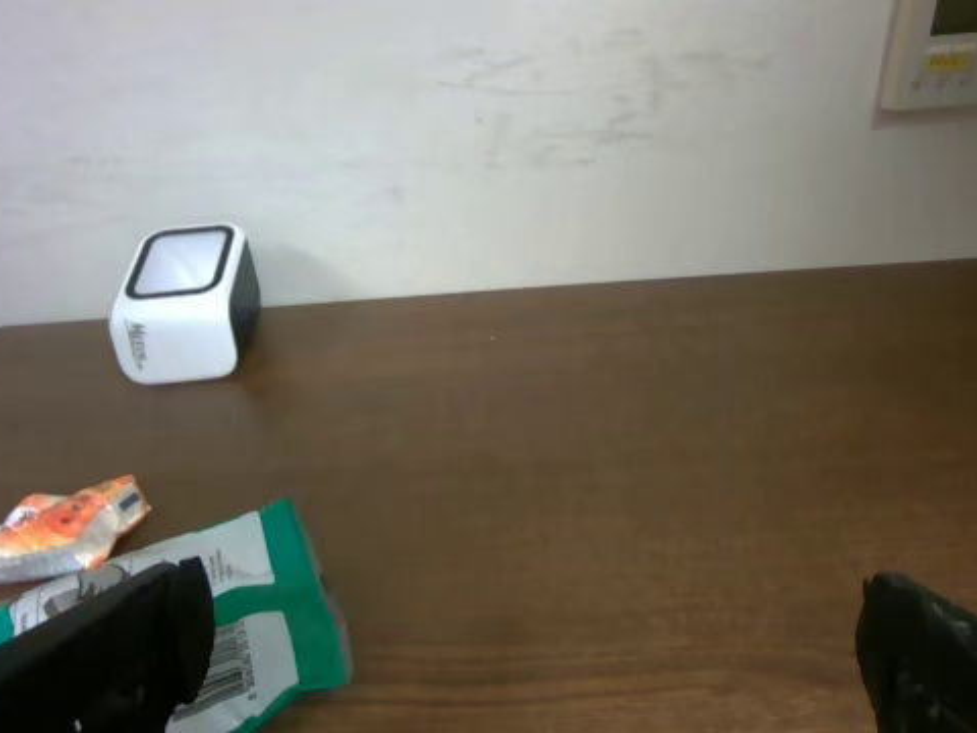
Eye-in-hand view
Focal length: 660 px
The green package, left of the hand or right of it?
left
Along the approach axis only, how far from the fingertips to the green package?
about 124 mm
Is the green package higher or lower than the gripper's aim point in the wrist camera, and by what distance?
down: 152 mm
